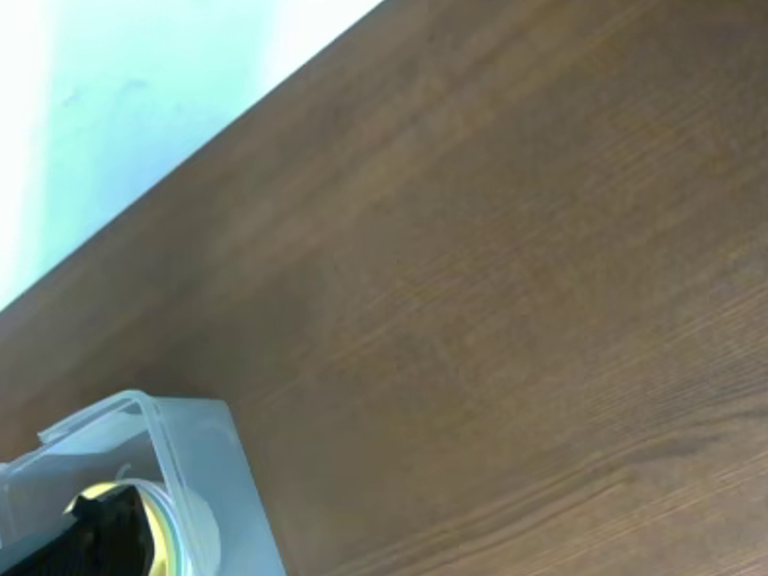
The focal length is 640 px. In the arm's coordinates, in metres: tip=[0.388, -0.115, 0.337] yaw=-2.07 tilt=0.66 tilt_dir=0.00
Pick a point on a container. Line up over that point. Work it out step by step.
Container: at (170, 434)
Going straight down, the gripper lands at: (641, 411)
Error right in the image ≈ -0.313 m
Error up in the image ≈ -0.020 m
Image right, in the arm's axes = (cos(yaw), sin(yaw)) = (cos(-2.07), sin(-2.07)) = (-0.479, -0.878)
Image up, in the arm's axes = (-sin(yaw), cos(yaw)) = (0.878, -0.479)
Move = error right × image right + error up × image up = -0.313 × (-0.479, -0.878) + (-0.020) × (0.878, -0.479) = (0.132, 0.284) m
Target = tip + move = (0.388, -0.115) + (0.132, 0.284) = (0.520, 0.169) m
Length of the move = √(0.132² + 0.284²) = 0.313 m
Already lined up (within 0.02 m)? 0.313 ≥ 0.02, so no
